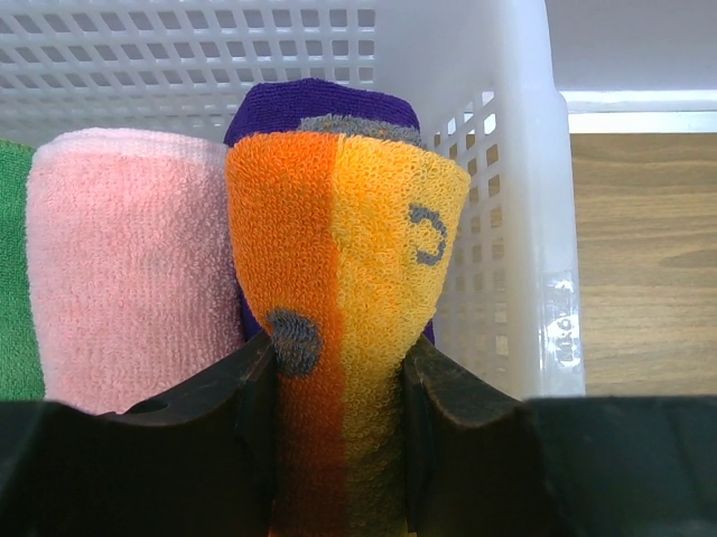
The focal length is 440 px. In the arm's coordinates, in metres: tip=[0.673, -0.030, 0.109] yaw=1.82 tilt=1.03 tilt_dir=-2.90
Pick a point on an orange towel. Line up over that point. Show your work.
Orange towel: pixel (336, 246)
Going straight down, the gripper lands at: (344, 322)
Gap right in the picture ≈ 0.001 m
Gap up in the picture ≈ 0.014 m
Picture right, in the arm's axes = (cos(yaw), sin(yaw)) = (cos(1.82), sin(1.82)) = (-0.247, 0.969)
Picture up, in the arm's axes = (-sin(yaw), cos(yaw)) = (-0.969, -0.247)
Move = gap right × picture right + gap up × picture up = 0.001 × (-0.247, 0.969) + 0.014 × (-0.969, -0.247) = (-0.014, -0.002) m
Goal = tip + move = (0.673, -0.030) + (-0.014, -0.002) = (0.659, -0.032) m
Distance to move = √((-0.014)² + (-0.002)²) = 0.014 m
Lined up before the move (within 0.02 m)? 0.014 < 0.02, so yes
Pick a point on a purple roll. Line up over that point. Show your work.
Purple roll: pixel (318, 103)
Going straight down, the gripper lands at: (344, 322)
Gap right in the picture ≈ -0.009 m
Gap up in the picture ≈ 0.078 m
Picture right, in the arm's axes = (cos(yaw), sin(yaw)) = (cos(1.82), sin(1.82)) = (-0.247, 0.969)
Picture up, in the arm's axes = (-sin(yaw), cos(yaw)) = (-0.969, -0.247)
Move = gap right × picture right + gap up × picture up = -0.009 × (-0.247, 0.969) + 0.078 × (-0.969, -0.247) = (-0.073, -0.028) m
Goal = tip + move = (0.673, -0.030) + (-0.073, -0.028) = (0.600, -0.058) m
Distance to move = √((-0.073)² + (-0.028)²) = 0.078 m
Lined up before the move (within 0.02 m)? 0.078 ≥ 0.02, so no
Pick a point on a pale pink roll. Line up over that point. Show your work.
Pale pink roll: pixel (122, 258)
Going straight down, the gripper lands at: (344, 322)
Gap right in the picture ≈ -0.073 m
Gap up in the picture ≈ 0.021 m
Picture right, in the arm's axes = (cos(yaw), sin(yaw)) = (cos(1.82), sin(1.82)) = (-0.247, 0.969)
Picture up, in the arm's axes = (-sin(yaw), cos(yaw)) = (-0.969, -0.247)
Move = gap right × picture right + gap up × picture up = -0.073 × (-0.247, 0.969) + 0.021 × (-0.969, -0.247) = (-0.002, -0.076) m
Goal = tip + move = (0.673, -0.030) + (-0.002, -0.076) = (0.671, -0.106) m
Distance to move = √((-0.002)² + (-0.076)²) = 0.076 m
Lined up before the move (within 0.02 m)? 0.076 ≥ 0.02, so no
